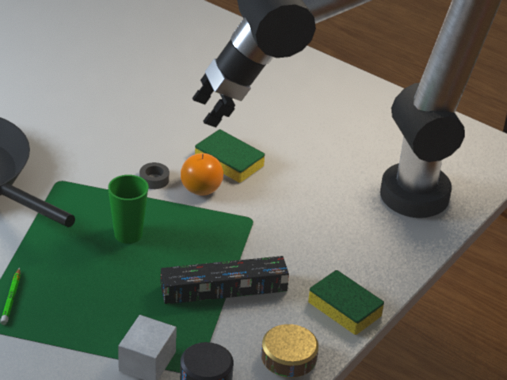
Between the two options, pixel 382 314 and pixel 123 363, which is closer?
pixel 123 363

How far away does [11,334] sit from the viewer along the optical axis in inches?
78.39

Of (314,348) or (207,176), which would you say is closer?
(314,348)

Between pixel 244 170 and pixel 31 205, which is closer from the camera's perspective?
pixel 31 205

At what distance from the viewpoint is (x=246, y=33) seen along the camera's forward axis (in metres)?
1.962

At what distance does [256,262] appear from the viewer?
82.29 inches

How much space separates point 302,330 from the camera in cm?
198.6

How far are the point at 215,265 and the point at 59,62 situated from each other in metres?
0.692

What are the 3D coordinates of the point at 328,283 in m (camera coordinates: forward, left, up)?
(2.074, -0.118, -0.148)

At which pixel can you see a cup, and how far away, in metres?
(127, 207), 2.105 metres

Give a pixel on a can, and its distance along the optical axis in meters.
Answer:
(289, 351), 1.951 meters

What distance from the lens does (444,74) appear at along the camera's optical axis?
2.112 metres

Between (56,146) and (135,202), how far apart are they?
1.058 ft

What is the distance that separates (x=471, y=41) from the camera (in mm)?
2074

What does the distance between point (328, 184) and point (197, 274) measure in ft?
1.207

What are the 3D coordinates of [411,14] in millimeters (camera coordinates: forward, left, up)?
(4177, -503, 559)

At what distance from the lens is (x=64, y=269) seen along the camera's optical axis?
6.919 feet

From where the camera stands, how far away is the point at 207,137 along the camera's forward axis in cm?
235.8

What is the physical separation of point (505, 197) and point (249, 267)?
523 mm
